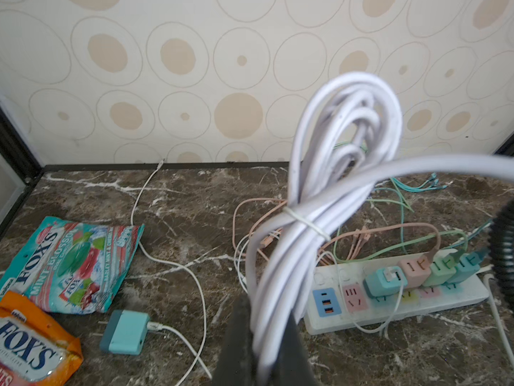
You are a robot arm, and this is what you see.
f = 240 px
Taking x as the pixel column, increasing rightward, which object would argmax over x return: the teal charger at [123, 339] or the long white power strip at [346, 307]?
the long white power strip

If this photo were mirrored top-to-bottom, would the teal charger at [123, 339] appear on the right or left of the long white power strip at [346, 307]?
left

